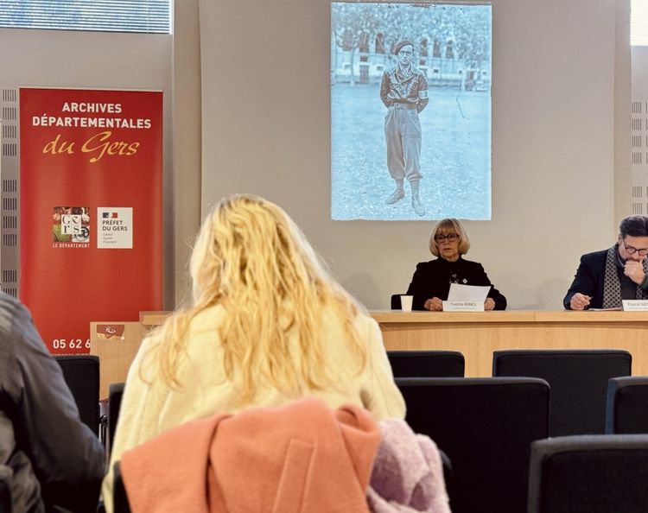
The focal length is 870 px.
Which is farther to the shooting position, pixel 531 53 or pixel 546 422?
pixel 531 53

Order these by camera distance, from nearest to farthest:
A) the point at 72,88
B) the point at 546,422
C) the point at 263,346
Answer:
the point at 263,346
the point at 546,422
the point at 72,88

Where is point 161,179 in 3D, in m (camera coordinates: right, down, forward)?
(-1.19, -0.56, 6.34)

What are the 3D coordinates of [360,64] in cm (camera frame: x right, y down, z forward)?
(28, -149, 675)

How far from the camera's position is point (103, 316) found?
20.4 feet

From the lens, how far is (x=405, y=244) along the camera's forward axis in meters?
6.82

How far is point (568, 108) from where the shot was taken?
6.90m

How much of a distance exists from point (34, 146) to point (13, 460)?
4.97 meters

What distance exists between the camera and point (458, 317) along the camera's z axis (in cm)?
439

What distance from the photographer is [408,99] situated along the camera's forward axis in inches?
267

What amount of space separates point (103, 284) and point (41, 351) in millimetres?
4677

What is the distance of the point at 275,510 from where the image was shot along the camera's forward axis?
1169 mm

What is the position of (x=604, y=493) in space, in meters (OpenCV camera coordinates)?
(0.43, 0.36, 1.33)

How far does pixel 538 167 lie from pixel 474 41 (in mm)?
1114

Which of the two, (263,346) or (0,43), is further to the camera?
(0,43)

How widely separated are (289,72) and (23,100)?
77.3 inches

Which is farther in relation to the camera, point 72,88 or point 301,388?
point 72,88

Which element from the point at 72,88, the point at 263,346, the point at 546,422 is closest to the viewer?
the point at 263,346

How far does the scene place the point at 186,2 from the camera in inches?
261

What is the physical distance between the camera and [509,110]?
6.89 m

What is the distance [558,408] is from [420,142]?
4.16 meters

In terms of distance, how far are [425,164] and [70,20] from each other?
306 centimetres

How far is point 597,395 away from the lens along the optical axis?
285 cm
